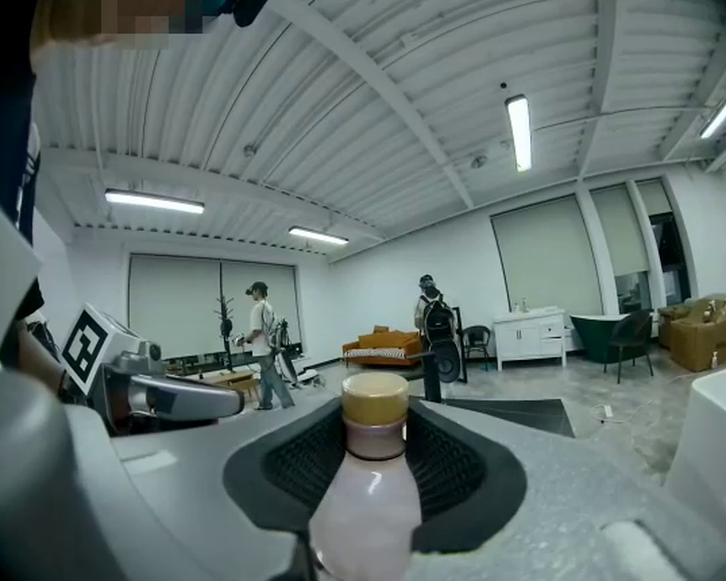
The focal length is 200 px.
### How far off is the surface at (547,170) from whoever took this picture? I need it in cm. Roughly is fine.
The camera is 214 centimeters from the surface at (547,170).

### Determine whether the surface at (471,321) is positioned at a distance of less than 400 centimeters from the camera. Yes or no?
yes

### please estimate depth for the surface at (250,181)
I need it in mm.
It's roughly 2200 millimeters from the lens.

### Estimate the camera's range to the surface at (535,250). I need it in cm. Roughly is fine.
Around 260 centimeters.

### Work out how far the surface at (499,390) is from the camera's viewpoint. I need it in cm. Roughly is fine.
Roughly 187 centimeters from the viewpoint.

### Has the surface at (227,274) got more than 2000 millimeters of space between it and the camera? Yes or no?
yes

